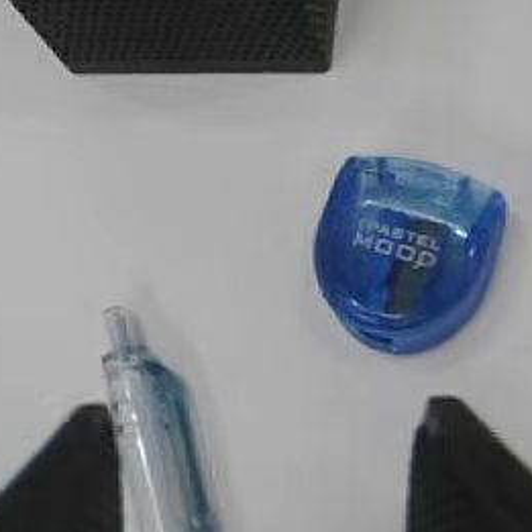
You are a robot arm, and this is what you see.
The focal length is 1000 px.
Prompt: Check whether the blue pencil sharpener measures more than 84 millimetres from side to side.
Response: No

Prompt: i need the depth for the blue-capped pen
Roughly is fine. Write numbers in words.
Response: Two hundred thirteen millimetres

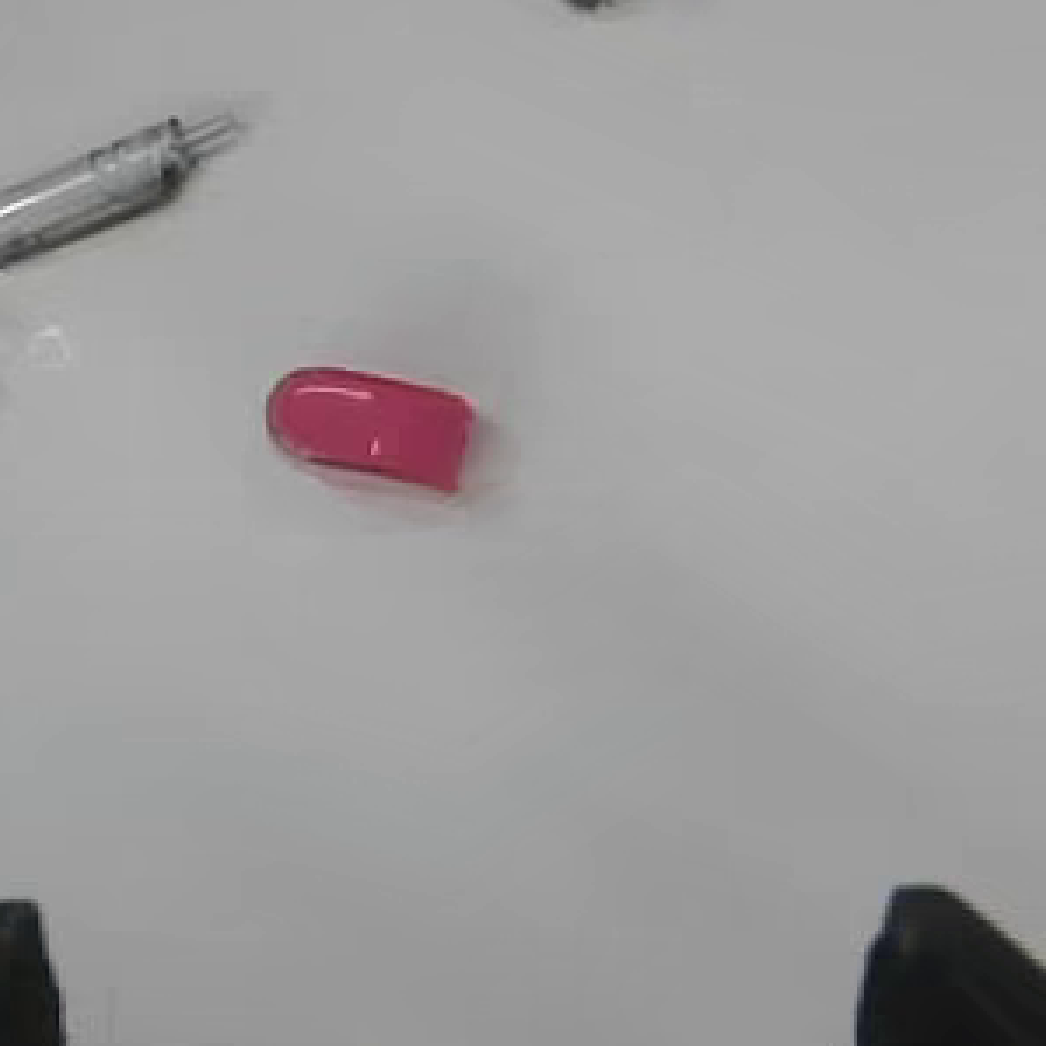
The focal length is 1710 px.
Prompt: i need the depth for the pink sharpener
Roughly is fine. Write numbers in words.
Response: Three hundred twenty-three millimetres

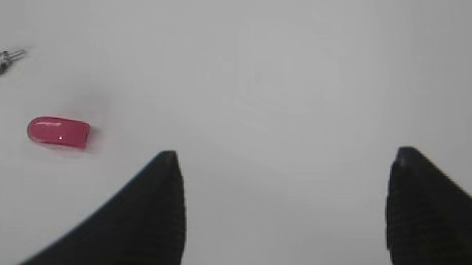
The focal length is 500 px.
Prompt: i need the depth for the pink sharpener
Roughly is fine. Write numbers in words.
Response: Three hundred fifty-three millimetres

